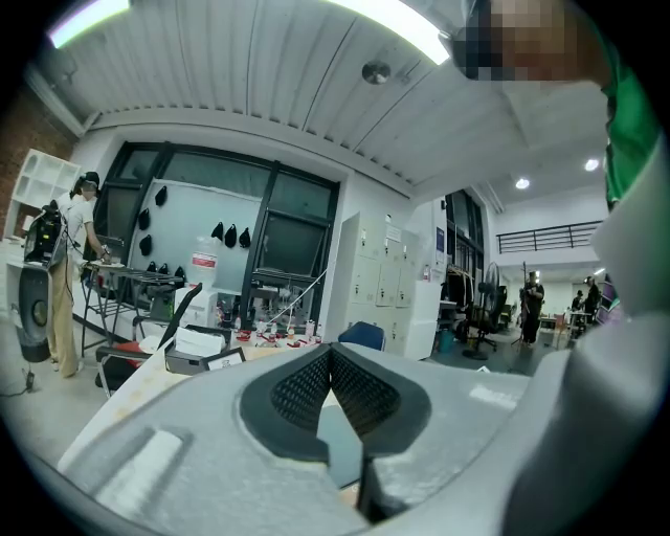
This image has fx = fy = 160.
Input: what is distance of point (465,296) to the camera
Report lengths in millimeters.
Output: 2590 millimeters.
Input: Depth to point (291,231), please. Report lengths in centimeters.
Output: Around 209.7 centimeters.
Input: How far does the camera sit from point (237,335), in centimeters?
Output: Looks like 131.6 centimeters.
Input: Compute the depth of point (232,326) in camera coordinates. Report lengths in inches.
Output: Approximately 60.1 inches.
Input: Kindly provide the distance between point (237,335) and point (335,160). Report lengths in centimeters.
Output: They're about 237.2 centimeters apart.
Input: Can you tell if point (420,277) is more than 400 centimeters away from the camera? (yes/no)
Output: No.
